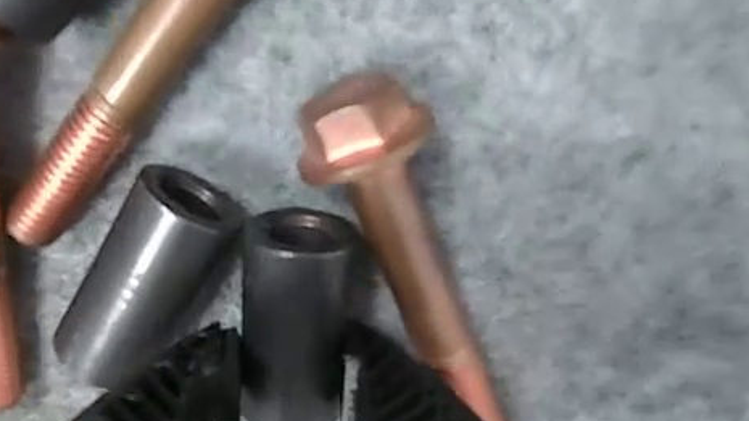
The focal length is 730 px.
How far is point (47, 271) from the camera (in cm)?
12.8
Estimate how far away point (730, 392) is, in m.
0.125
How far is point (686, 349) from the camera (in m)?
0.122
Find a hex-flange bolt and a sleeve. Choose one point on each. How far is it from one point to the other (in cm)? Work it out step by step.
Hex-flange bolt: at (385, 221), depth ~ 11.0 cm
Sleeve: at (297, 295), depth ~ 11.1 cm
Offset across the image ~ 1.7 cm
Depth offset = 11.1 - 11.0 = 0.1 cm
Straight-line distance = sqrt(offset across the image**2 + depth offset**2) = sqrt(1.7**2 + 0.1**2) = 1.7 cm
